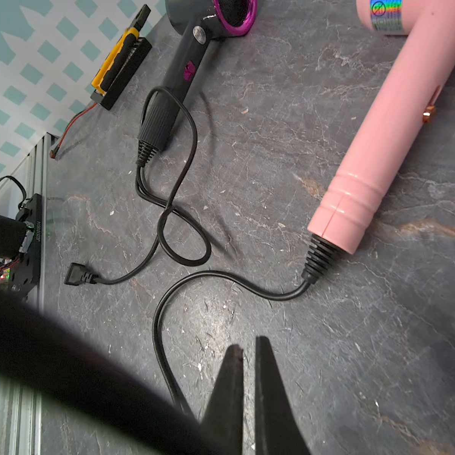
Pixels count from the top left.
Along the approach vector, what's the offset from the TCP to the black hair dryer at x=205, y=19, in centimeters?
Approximately 32.4 cm.
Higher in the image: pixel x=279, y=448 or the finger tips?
The finger tips.
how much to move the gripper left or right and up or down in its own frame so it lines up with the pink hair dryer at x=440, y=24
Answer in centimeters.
Right 12.2 cm, up 11.9 cm.
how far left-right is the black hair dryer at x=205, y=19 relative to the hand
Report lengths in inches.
Left 2.0 in.
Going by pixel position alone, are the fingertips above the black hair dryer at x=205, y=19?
No.
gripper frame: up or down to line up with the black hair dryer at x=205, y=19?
Up.
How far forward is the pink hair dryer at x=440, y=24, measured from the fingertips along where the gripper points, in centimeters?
Approximately 13.2 cm.
